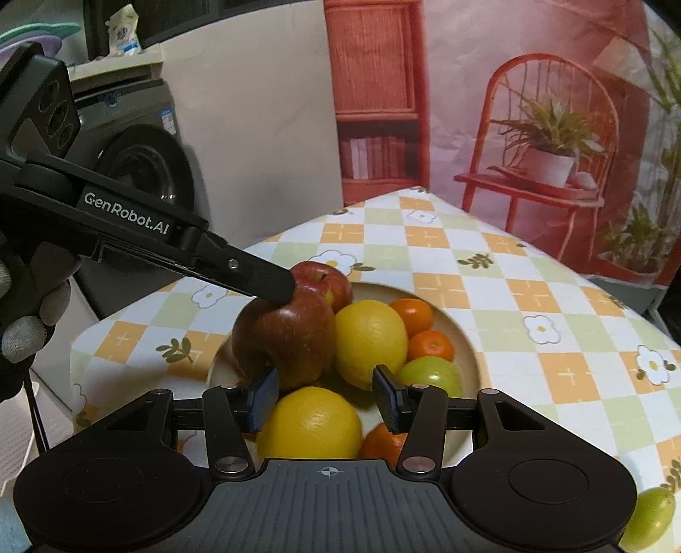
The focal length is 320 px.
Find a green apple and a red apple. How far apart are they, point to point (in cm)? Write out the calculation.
Green apple: pixel (429, 369), depth ≈ 17.9 cm
Red apple: pixel (292, 338), depth ≈ 16.9 cm
Offset in the image plane ≈ 8.2 cm
Depth offset = 17.9 - 16.9 = 1.0 cm
Distance = √(offset in the image plane² + depth offset²) = √(8.2² + 1.0²) = 8.3 cm
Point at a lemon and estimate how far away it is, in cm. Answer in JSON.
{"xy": [313, 423], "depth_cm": 15.1}
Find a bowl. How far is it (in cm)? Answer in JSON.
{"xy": [223, 373], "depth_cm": 22.3}
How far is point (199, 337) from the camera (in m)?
0.28
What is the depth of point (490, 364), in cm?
23.3
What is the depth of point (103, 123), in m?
0.63
